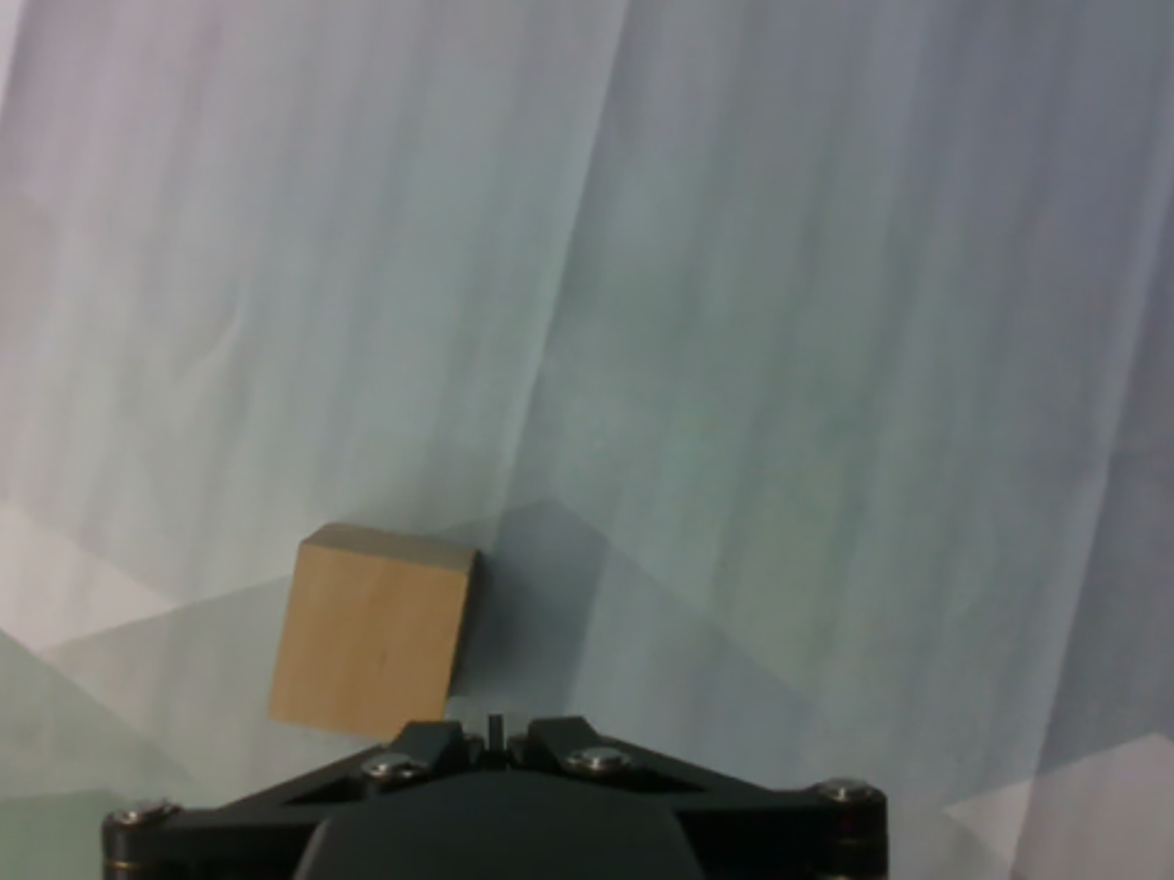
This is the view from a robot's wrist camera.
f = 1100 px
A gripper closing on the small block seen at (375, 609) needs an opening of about 2.2 in.
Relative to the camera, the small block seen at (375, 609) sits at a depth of 14.5 in.
